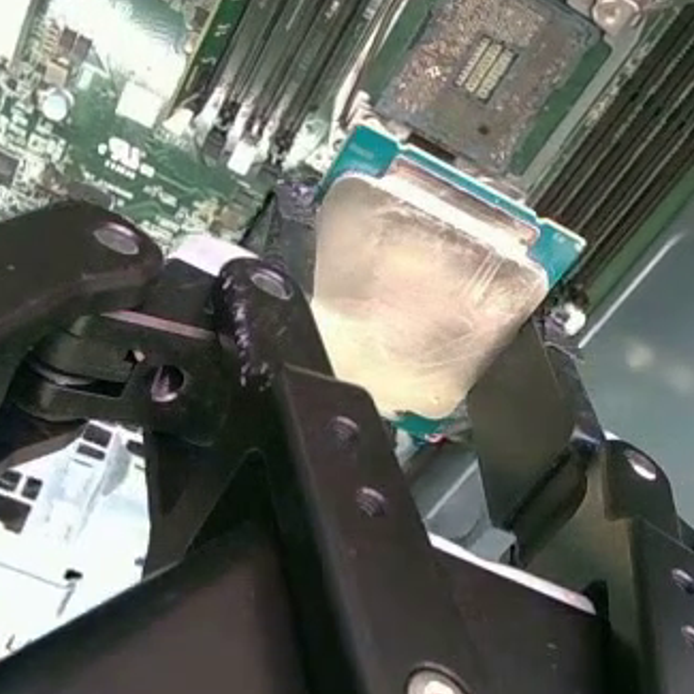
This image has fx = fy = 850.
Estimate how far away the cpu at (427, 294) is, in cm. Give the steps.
Real size: about 4.1 cm
Endpoints: (314, 229), (508, 341)
Size in pixels = sqrt((508 - 314)^2 + (341 - 229)^2) = 224 px
Depth = focal length * real size / size in pixels = 850 * 4.1 / 224 = 15.6 cm
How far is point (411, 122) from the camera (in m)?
0.285
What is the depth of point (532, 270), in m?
0.144
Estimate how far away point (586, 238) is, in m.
0.313
